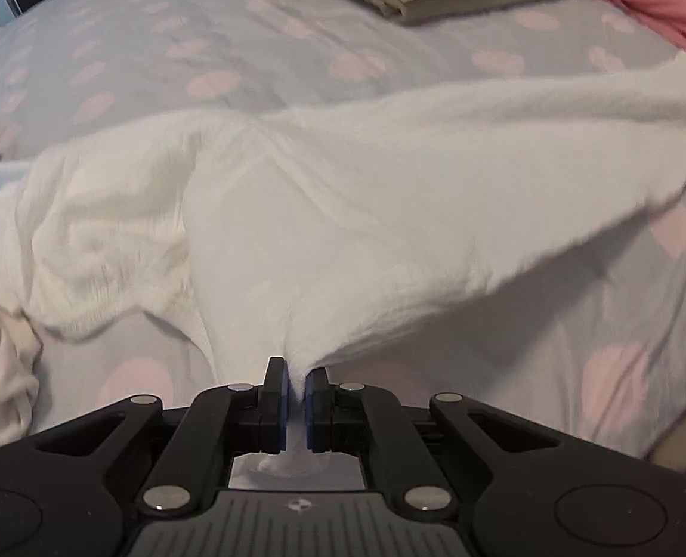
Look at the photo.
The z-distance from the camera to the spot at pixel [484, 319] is 303 mm.
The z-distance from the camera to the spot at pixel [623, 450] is 241 mm.
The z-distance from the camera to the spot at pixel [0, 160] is 494 mm.
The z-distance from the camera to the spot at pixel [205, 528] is 53 mm.
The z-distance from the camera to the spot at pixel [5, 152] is 503 mm.
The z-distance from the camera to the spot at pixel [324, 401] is 104 mm.
